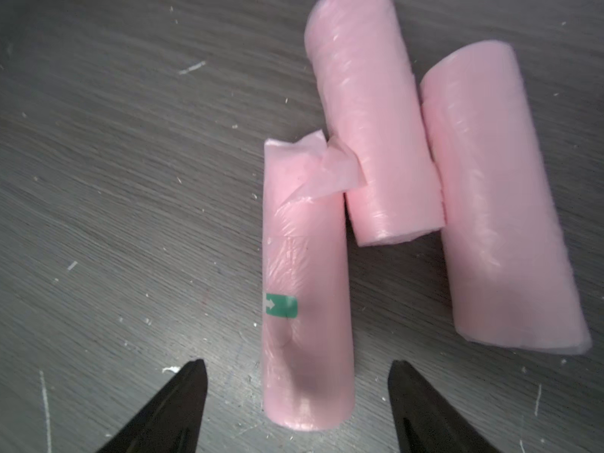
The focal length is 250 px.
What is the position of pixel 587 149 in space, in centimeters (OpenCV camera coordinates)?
(17.3, -4.3, 15.5)

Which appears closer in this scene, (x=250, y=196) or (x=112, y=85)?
(x=250, y=196)

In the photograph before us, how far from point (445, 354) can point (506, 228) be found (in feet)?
0.263

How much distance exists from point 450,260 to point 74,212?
27.0 centimetres

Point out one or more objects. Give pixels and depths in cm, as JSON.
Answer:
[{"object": "green-labelled roll", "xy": [305, 274], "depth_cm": 12.4}]

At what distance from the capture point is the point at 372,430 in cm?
15.3

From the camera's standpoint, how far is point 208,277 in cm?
18.0

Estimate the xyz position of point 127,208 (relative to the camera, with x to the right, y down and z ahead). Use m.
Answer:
(-0.135, -0.013, 0.196)

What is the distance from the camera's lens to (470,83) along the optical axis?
0.126m

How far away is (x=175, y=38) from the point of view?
20.8cm

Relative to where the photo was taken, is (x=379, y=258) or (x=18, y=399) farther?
(x=18, y=399)

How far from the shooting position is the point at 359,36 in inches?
5.39

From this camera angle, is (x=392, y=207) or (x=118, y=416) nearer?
(x=392, y=207)

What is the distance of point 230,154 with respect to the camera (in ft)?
0.618

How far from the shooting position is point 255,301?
17.3 centimetres

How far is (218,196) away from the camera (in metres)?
0.186

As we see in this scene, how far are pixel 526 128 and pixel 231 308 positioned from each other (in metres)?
0.190

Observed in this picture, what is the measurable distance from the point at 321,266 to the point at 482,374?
11.7 centimetres
